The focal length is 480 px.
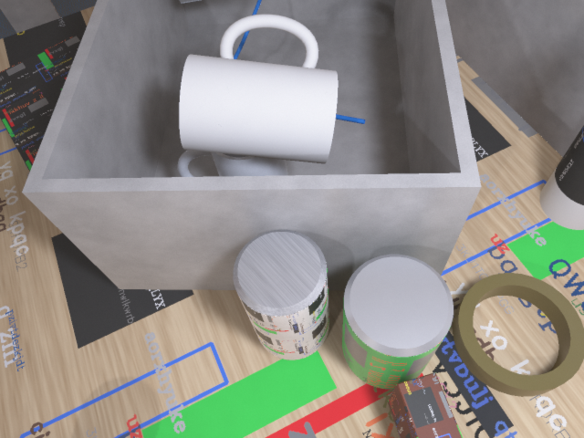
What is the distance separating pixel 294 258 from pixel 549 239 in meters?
0.275

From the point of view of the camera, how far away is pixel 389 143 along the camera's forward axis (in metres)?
0.529

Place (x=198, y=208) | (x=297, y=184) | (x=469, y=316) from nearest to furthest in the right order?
(x=297, y=184) → (x=198, y=208) → (x=469, y=316)

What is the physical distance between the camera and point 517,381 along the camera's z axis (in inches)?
14.71

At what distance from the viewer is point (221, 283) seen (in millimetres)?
445

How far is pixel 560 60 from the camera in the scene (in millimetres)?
633

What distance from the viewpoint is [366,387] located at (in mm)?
404

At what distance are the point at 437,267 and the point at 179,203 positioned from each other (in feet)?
0.709

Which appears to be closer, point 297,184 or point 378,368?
point 297,184

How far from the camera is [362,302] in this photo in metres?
0.327

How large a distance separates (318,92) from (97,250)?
0.722 ft

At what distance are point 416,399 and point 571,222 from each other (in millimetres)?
250

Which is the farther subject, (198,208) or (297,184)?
(198,208)

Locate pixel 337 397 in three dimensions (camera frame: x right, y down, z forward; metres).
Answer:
(0.038, 0.149, 0.401)

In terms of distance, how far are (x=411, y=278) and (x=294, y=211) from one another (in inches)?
3.71

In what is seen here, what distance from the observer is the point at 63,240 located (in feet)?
1.650

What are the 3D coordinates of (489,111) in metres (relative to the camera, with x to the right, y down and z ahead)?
(0.224, -0.122, 0.545)

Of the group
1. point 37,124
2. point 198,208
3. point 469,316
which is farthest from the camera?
point 37,124

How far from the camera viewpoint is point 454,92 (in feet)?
1.106

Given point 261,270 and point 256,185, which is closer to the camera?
point 256,185

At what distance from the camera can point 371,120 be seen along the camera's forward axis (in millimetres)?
548

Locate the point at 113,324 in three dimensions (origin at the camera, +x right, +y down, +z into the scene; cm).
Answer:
(-16.8, 9.9, 45.1)

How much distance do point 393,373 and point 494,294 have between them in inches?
5.51
